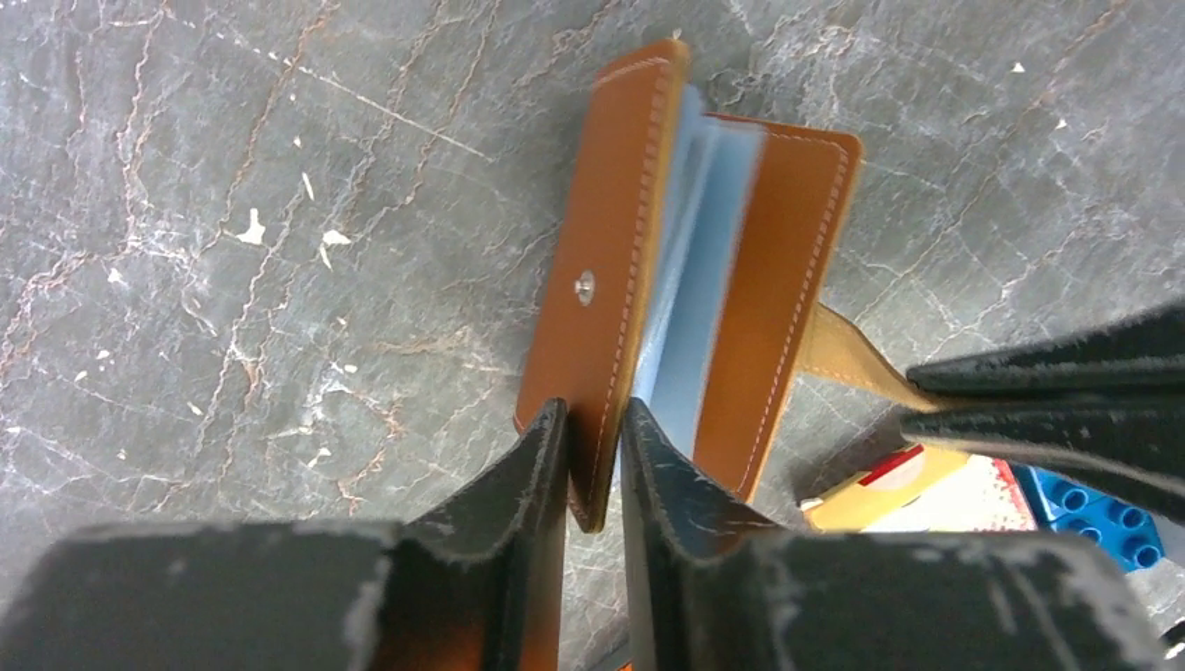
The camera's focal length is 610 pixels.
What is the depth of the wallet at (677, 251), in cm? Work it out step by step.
Real span: about 11.5 cm
Opposite edges: (620, 59), (751, 494)
Span in the image = sqrt((751 - 620)^2 + (494 - 59)^2) = 454 px
Depth = focal length * real span / span in the image = 610 * 11.5 / 454 = 15.5 cm
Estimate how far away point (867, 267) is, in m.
0.201
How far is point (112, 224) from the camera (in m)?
0.184
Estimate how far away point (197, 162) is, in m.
0.181
